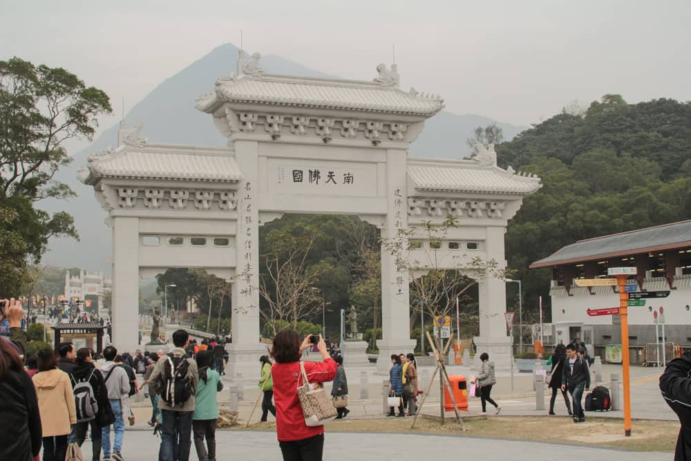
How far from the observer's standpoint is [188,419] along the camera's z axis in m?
10.4

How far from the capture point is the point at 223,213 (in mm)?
29734

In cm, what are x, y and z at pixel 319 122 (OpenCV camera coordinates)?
(-96, -397, 3108)

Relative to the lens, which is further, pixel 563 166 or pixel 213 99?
pixel 563 166

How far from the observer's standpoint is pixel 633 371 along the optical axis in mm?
32625

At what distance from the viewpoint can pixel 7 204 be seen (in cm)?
3484

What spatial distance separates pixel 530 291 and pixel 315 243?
19.9m

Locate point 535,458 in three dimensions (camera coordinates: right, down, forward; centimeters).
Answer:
(267, 321, 1187)

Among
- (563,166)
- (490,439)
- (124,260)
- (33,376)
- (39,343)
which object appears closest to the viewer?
(33,376)

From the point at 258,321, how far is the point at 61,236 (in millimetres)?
18643

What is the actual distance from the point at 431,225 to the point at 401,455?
11.3 m

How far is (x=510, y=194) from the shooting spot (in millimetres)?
33250

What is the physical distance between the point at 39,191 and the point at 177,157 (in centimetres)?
1416

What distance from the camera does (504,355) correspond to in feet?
109

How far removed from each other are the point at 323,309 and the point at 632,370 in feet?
123

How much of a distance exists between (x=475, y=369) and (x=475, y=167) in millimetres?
8216

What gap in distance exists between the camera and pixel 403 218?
32.0 m

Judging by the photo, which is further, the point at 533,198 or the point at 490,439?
the point at 533,198

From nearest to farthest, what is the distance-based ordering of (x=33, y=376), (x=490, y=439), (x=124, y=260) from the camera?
(x=33, y=376), (x=490, y=439), (x=124, y=260)

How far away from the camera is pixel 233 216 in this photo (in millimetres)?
29797

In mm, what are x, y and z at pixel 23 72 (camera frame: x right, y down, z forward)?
(-14408, -7042, 37688)

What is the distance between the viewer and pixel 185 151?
98.6 feet

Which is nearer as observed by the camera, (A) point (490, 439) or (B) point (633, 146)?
(A) point (490, 439)
